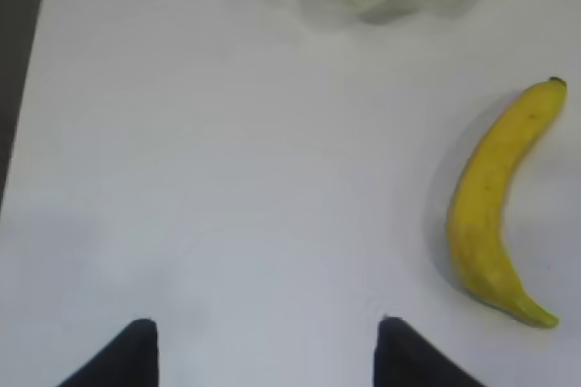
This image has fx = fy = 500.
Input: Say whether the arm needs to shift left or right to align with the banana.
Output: right
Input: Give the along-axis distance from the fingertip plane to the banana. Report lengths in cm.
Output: 21.1cm
